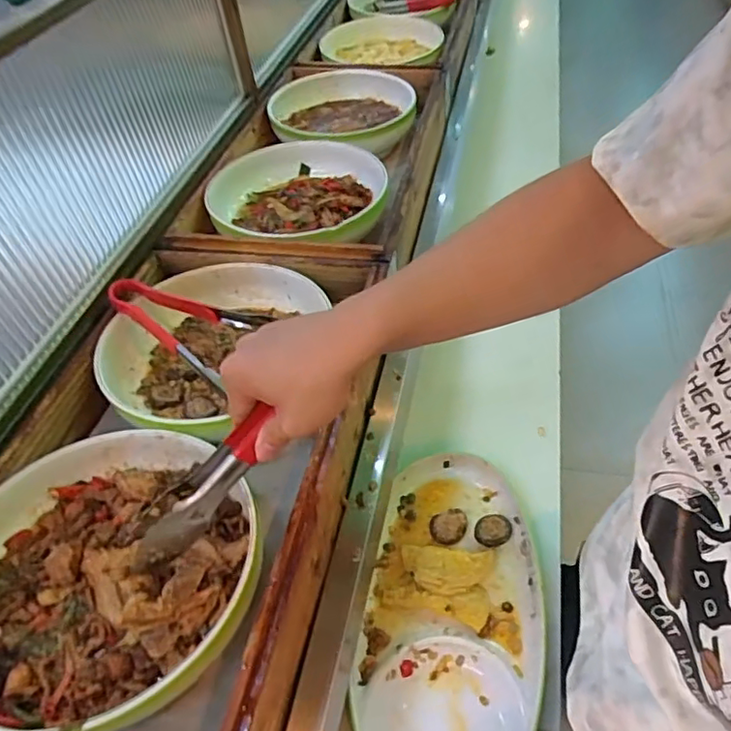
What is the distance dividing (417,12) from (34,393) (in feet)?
3.646

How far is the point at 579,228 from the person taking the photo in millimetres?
363

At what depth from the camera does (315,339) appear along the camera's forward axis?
386 mm

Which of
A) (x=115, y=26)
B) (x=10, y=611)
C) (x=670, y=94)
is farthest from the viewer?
(x=115, y=26)

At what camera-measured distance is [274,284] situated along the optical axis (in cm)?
71.9

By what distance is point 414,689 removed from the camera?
54.2 centimetres

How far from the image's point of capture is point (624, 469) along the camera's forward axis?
1497 millimetres

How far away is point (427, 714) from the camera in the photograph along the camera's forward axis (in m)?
0.529

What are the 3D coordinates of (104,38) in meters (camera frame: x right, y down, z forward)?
(-0.399, -0.506, 1.001)

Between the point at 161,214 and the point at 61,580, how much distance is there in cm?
45.9

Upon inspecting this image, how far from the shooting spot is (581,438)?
158.0 centimetres

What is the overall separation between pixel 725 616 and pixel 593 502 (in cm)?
128.0

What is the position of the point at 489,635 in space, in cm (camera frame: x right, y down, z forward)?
(12.7, 27.4, 56.2)

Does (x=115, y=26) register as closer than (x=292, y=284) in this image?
No

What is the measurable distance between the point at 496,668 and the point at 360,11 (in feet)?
4.289

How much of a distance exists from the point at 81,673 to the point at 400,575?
0.306 meters

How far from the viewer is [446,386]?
0.803 m

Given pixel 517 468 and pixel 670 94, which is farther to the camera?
pixel 517 468

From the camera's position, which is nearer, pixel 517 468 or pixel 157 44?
pixel 517 468

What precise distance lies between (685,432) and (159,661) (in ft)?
1.288

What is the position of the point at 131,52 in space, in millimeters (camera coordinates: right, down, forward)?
(-373, -505, 1040)

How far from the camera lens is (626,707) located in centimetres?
37.4

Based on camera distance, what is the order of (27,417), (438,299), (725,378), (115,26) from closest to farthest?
(725,378) → (438,299) → (27,417) → (115,26)
